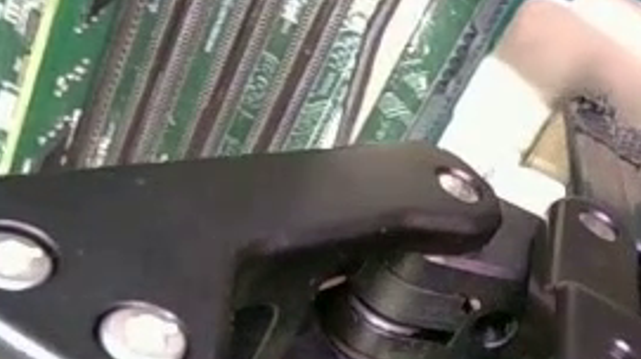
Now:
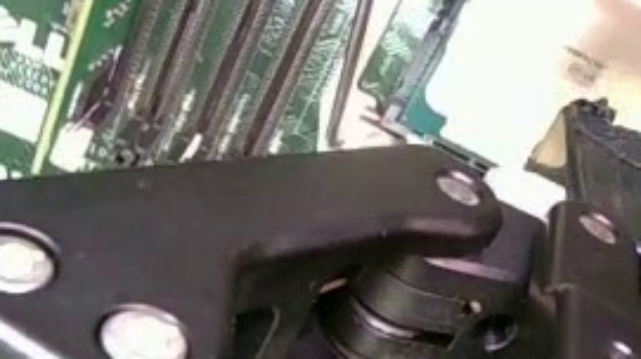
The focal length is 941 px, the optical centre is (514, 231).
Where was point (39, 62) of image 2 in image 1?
out of view
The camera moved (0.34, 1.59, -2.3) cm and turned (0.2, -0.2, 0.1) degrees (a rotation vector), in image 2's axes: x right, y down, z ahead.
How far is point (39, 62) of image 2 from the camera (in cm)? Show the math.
Same point in image 1: out of view, so can't triangulate
Depth by eye ~ 19.2 cm
